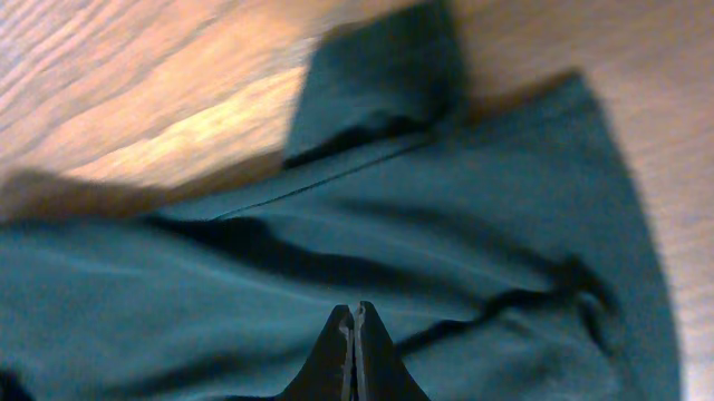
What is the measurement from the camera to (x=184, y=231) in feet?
0.613

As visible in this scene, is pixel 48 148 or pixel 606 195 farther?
pixel 48 148

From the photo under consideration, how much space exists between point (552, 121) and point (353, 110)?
3.00 inches

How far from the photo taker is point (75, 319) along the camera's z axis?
0.230m

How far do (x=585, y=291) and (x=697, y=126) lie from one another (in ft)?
0.232

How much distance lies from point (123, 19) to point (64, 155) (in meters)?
0.092

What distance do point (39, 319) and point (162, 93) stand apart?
184 mm

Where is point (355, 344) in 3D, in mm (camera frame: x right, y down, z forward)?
(0, 30, 75)

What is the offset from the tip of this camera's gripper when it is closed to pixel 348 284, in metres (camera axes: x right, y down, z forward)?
(-0.002, 0.005, 0.075)

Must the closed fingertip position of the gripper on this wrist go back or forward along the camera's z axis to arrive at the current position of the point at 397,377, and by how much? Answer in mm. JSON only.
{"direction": "back", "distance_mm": 35}

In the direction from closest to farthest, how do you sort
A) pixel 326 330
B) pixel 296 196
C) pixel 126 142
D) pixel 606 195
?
1. pixel 326 330
2. pixel 606 195
3. pixel 296 196
4. pixel 126 142

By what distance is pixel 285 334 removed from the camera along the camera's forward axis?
194mm

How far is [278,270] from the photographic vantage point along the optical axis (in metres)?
0.176

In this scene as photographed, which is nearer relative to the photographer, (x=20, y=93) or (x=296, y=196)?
(x=296, y=196)

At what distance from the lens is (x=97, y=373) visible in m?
0.243

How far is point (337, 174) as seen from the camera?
0.158 metres

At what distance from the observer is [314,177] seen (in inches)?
6.32

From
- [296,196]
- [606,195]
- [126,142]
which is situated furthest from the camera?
[126,142]

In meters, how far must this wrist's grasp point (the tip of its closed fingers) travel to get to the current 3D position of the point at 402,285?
0.074

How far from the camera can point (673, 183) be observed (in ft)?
0.426

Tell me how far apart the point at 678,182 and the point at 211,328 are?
0.742ft

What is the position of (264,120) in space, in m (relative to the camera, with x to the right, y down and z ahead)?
(-0.041, -0.036, 0.166)

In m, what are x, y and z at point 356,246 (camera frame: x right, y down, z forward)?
(0.001, 0.022, 0.167)

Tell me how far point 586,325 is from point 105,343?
273 mm

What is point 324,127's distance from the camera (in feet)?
0.514

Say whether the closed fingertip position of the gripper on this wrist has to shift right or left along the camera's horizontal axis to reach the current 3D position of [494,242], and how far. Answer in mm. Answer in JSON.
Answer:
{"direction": "right", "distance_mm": 59}

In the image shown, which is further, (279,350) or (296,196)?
(279,350)
